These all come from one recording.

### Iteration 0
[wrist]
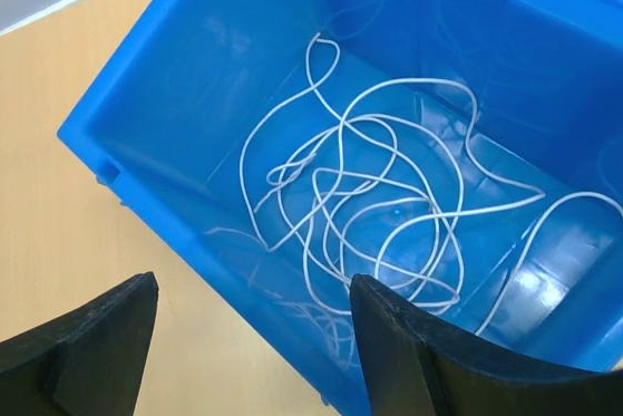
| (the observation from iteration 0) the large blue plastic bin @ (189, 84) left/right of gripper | left |

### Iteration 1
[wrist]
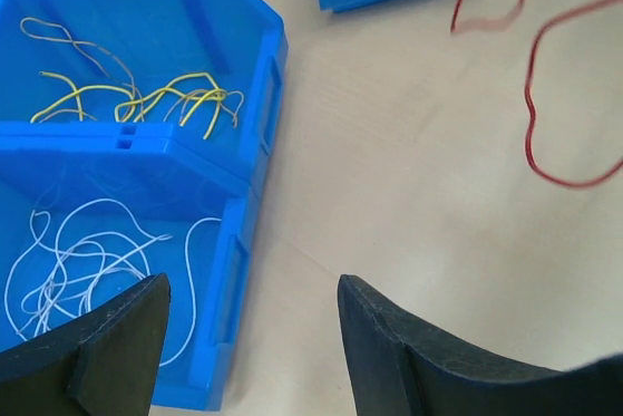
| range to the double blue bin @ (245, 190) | 30.6 cm |
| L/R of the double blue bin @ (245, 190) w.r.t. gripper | left |
